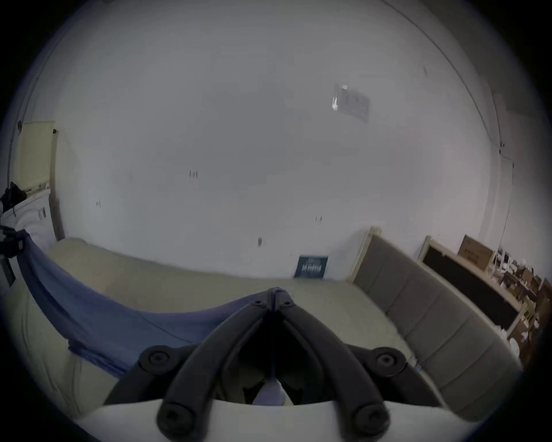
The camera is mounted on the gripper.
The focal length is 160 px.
<question>How far does the camera sit from pixel (x=214, y=296)?
[A] 60.1 cm
[B] 118.3 cm</question>
<answer>A</answer>
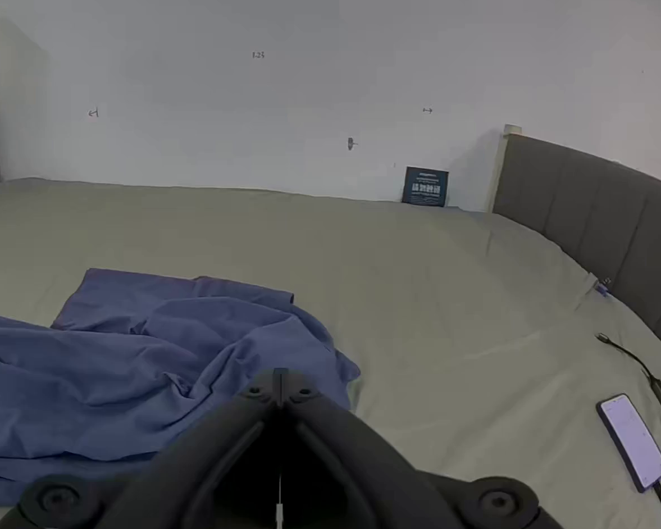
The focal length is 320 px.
<question>How far does the camera sit from pixel (x=151, y=287)?
[A] 28.3 cm
[B] 11.6 cm
[C] 44.3 cm
[D] 18.1 cm</question>
<answer>C</answer>
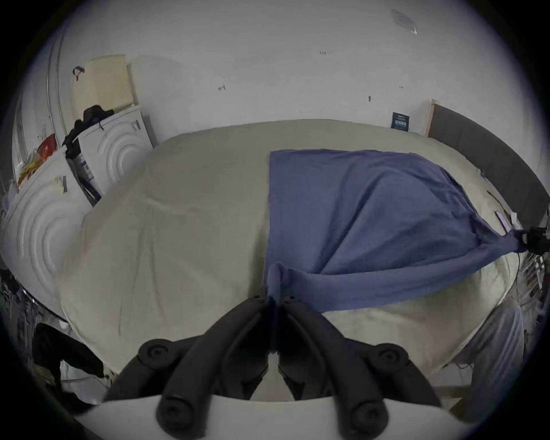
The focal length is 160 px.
<question>How far does the camera sit from pixel (x=262, y=117)?
[A] 340.2 cm
[B] 92.9 cm
[C] 177.8 cm</question>
<answer>B</answer>
